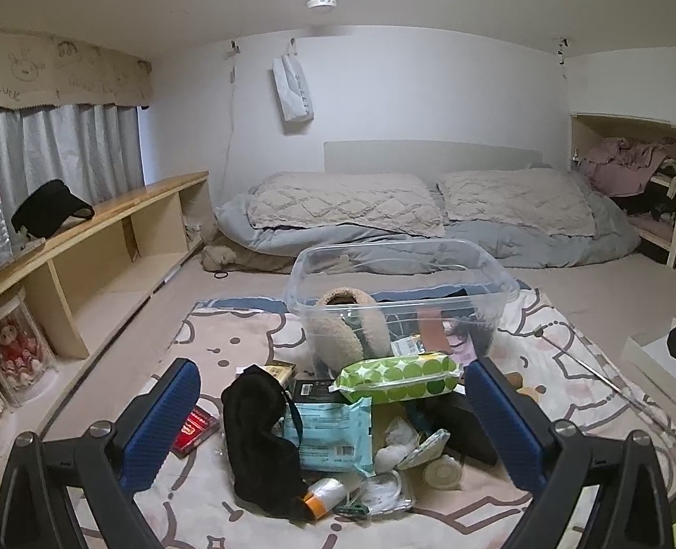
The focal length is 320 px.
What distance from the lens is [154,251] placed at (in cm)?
114.4

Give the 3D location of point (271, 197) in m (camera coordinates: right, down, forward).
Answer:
(-0.234, -0.270, 1.079)

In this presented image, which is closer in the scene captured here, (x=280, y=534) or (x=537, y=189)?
(x=280, y=534)

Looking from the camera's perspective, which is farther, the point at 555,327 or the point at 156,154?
the point at 156,154

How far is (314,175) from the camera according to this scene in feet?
4.109

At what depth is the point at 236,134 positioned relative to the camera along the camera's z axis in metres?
1.298

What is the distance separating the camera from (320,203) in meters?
1.076

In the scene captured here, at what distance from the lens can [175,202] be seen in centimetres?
107.4

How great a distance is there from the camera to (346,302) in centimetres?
59.9

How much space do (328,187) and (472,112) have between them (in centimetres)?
83.8

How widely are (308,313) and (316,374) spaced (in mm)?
179

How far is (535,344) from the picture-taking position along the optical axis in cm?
60.0

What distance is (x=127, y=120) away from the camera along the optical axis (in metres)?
1.059

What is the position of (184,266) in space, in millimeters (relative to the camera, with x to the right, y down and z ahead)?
(-581, -29, 1100)

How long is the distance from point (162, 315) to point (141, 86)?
1132mm

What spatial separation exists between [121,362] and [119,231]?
0.676 meters

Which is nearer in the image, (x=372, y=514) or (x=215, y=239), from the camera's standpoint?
(x=372, y=514)

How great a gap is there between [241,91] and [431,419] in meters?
1.428

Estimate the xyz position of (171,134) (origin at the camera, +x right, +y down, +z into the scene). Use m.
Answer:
(-0.800, -0.675, 1.268)

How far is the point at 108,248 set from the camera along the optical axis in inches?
37.25

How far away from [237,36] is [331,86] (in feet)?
1.681

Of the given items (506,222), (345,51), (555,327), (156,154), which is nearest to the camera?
(555,327)

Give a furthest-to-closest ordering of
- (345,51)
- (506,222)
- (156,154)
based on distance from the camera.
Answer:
(156,154) → (345,51) → (506,222)
